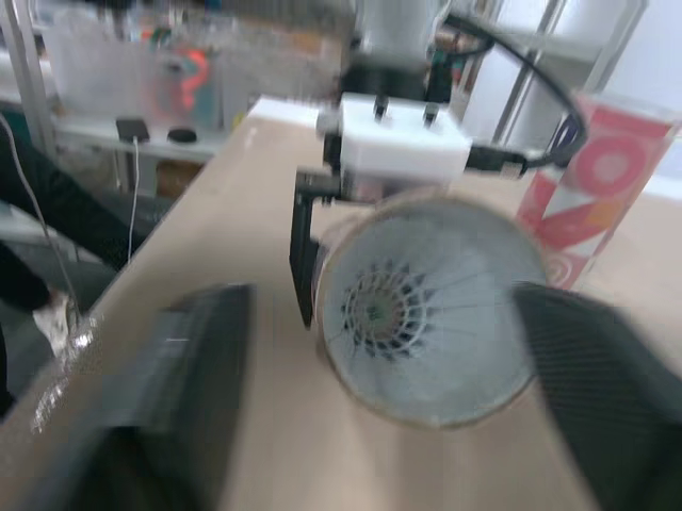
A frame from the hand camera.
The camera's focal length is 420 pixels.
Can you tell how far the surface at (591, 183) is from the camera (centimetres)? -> It's roughly 28.2 cm from the lens.
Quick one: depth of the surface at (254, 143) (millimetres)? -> Roughly 516 mm from the viewpoint.
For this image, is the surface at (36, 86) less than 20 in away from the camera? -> Nope
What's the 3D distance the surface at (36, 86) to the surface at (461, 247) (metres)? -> Close to 1.198 m.
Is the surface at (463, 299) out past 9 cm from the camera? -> Yep
